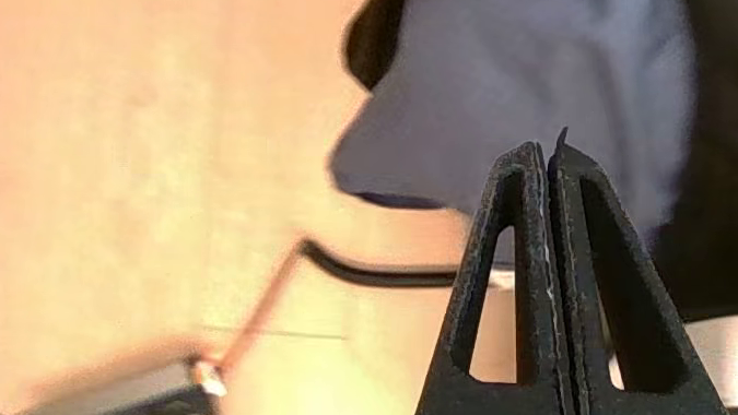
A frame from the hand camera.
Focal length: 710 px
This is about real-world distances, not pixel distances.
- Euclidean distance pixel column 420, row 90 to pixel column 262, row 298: 65 cm
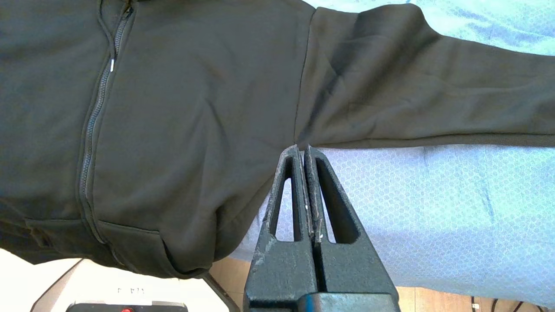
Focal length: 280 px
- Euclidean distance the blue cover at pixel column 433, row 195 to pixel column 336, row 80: 17 cm
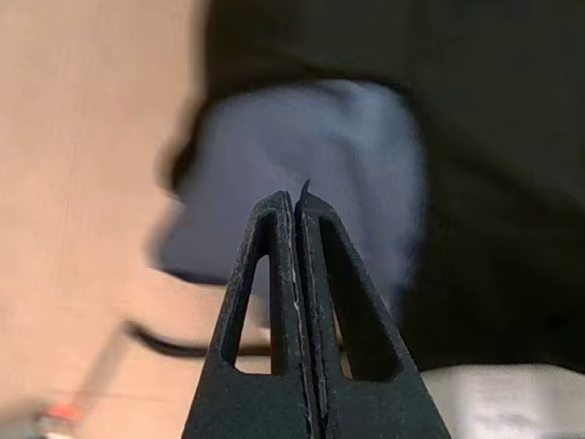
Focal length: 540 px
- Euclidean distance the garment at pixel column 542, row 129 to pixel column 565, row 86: 4 cm
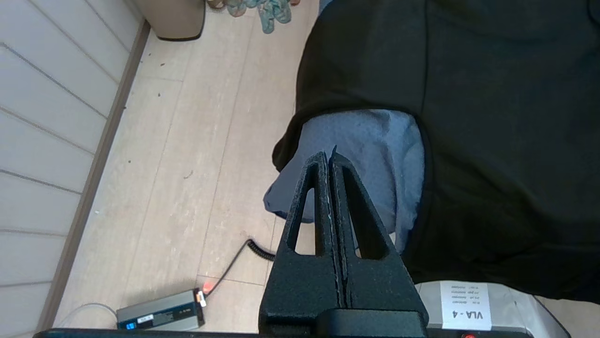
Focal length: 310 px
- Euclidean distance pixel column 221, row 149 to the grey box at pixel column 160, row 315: 53 cm
